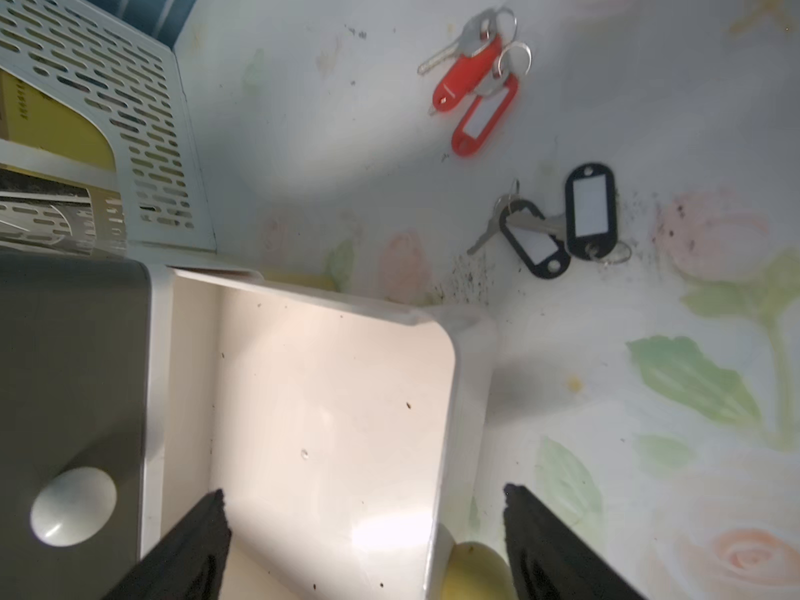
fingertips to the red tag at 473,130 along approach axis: 184mm
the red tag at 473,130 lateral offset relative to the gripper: right by 74mm
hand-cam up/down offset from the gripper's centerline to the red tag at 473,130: up by 88mm
